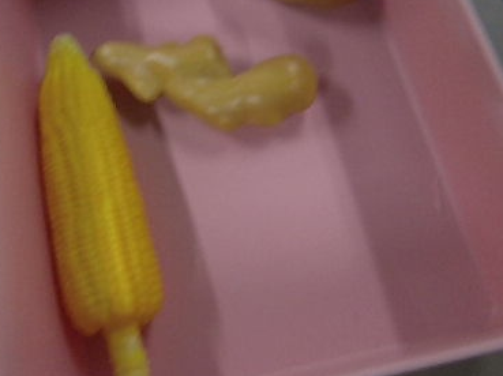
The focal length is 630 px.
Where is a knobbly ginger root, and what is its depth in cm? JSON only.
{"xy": [191, 72], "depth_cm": 35.7}
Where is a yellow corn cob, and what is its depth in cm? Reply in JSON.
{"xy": [100, 235], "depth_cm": 31.1}
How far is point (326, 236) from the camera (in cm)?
34.8
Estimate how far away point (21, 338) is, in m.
0.27
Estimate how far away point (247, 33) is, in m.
0.39
